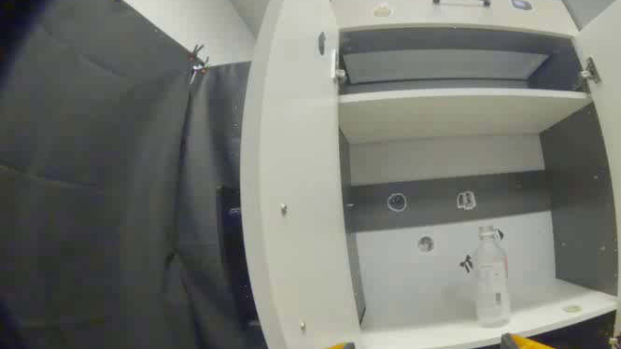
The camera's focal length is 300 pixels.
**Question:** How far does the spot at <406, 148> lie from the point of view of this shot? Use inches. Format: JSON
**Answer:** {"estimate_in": 29.1}

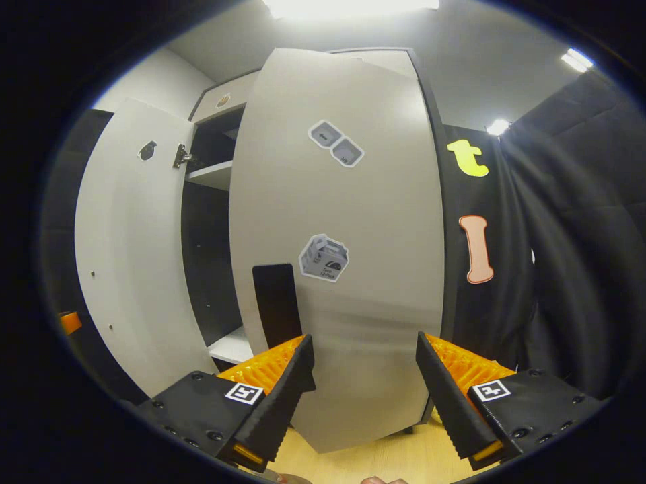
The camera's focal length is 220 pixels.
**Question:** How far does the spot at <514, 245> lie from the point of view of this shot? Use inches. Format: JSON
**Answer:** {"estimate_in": 26.4}

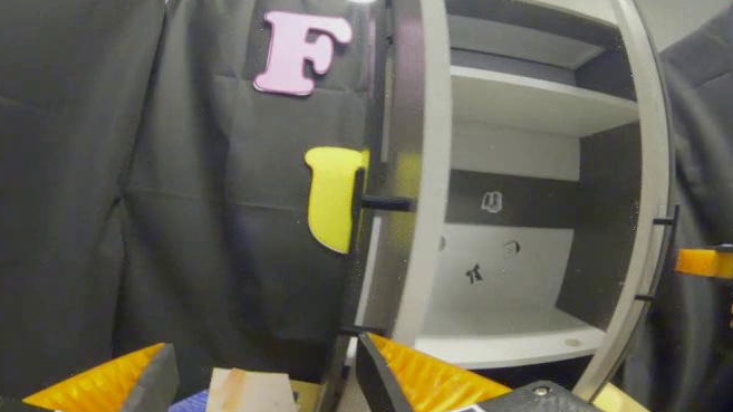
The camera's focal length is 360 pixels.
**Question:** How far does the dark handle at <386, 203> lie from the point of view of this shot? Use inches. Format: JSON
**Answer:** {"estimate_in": 9.5}

